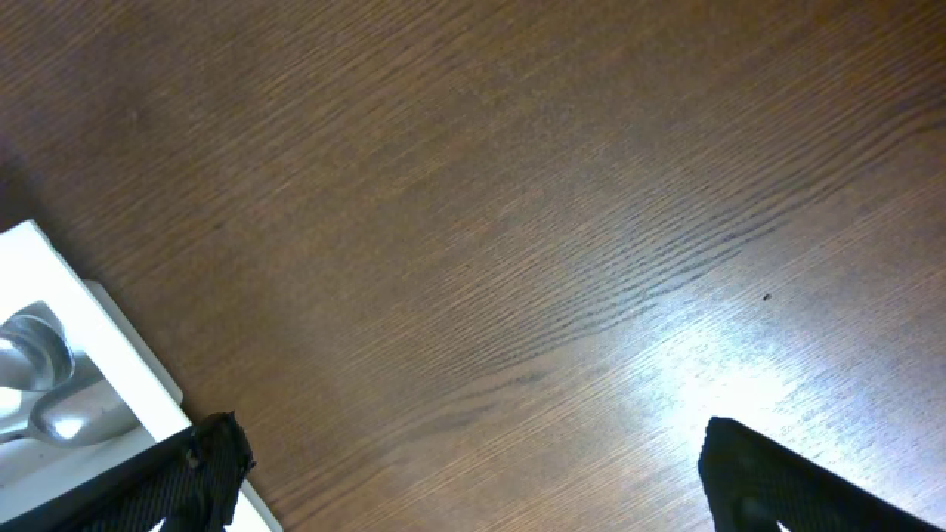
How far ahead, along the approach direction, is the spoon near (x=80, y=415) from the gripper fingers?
11.9 cm
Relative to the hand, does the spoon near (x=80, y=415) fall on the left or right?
left
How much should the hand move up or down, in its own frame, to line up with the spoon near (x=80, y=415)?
down: 10.4 cm
